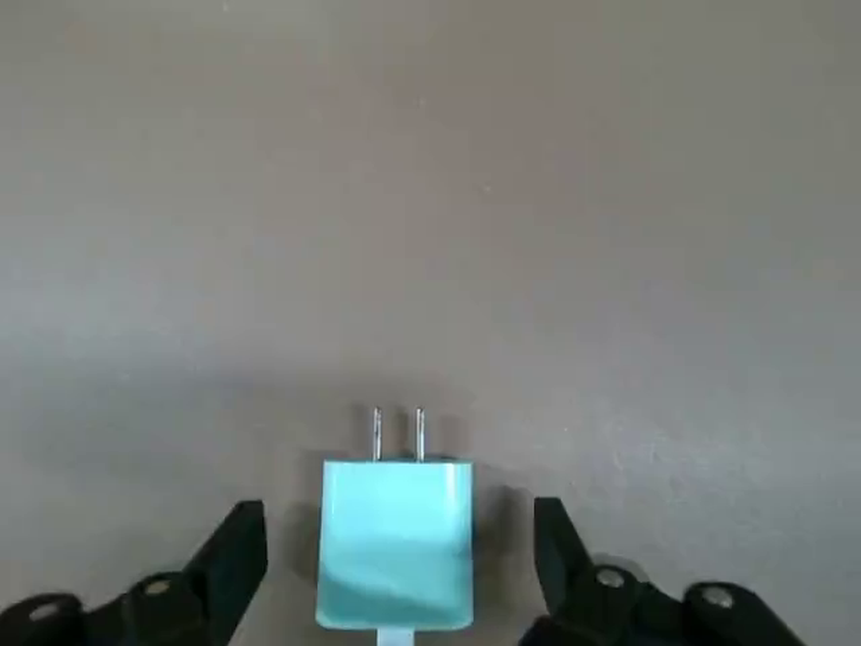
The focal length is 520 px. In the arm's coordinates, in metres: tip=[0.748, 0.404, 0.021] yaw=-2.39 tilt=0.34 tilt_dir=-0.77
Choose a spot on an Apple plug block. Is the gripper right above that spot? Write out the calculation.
Apple plug block: at (397, 551)
Spot straight below the gripper: (403, 507)
Gap right in the image ≈ 0.000 m
Gap up in the image ≈ -0.009 m
Image right, in the arm's axes = (cos(yaw), sin(yaw)) = (cos(-2.39), sin(-2.39)) = (-0.731, -0.683)
Image up, in the arm's axes = (-sin(yaw), cos(yaw)) = (0.683, -0.731)
Move = gap right × image right + gap up × image up = 0.000 × (-0.731, -0.683) + (-0.009) × (0.683, -0.731) = (-0.006, 0.007) m
Goal = tip + move = (0.748, 0.404) + (-0.006, 0.007) = (0.742, 0.411) m
Distance to move = √((-0.006)² + 0.007²) = 0.009 m
Lined up (within 0.02 m)? 0.009 < 0.02, so yes
